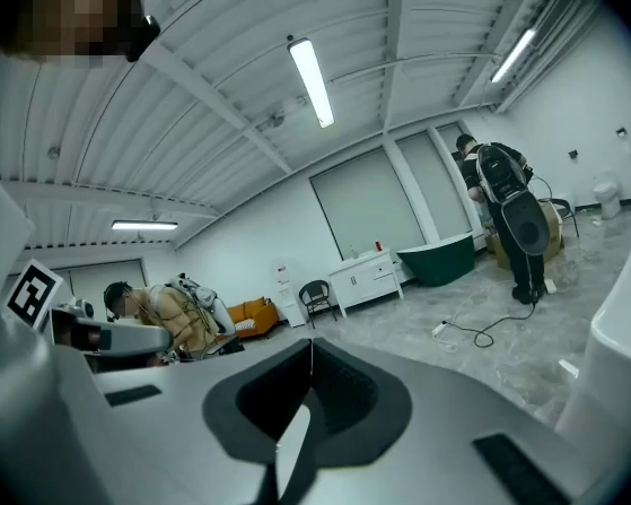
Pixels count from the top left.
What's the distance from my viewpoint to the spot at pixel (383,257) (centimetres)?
249.0 cm.

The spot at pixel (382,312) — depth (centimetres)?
231.8 cm.

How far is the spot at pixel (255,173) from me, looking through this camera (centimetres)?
298.2 cm.

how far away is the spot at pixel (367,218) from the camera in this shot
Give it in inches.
124.6 in.

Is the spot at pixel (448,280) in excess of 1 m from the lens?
Yes.

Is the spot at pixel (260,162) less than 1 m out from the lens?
No.

